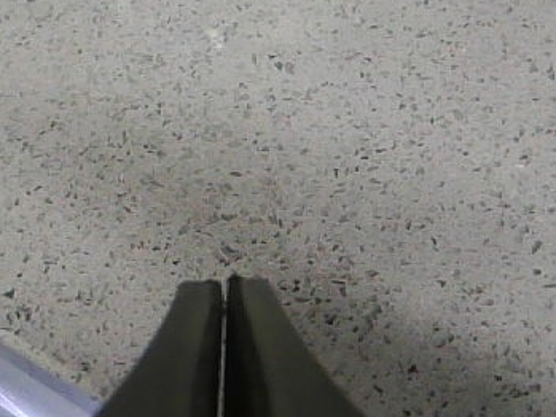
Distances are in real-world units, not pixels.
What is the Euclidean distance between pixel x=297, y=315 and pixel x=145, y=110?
84 millimetres
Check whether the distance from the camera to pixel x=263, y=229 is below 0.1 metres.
no
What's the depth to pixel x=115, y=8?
271 millimetres
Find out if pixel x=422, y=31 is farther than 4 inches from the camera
yes
